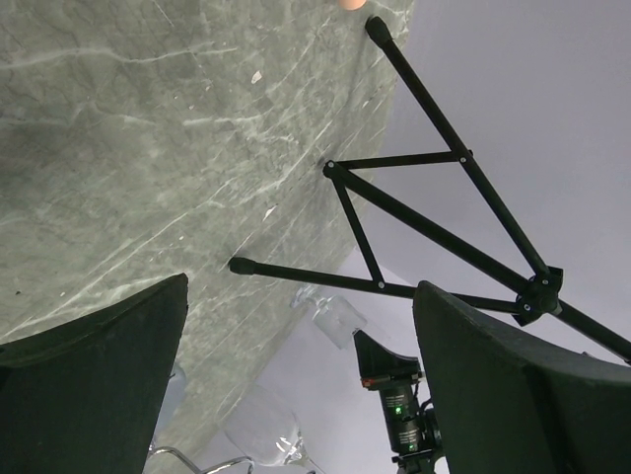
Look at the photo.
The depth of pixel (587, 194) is 20.9 inches.
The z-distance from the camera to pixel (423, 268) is 37.5 inches.
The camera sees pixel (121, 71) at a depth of 7.2 inches.
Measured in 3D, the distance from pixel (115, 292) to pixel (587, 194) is 23.2 inches.
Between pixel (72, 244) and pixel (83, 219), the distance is 0.6 inches.
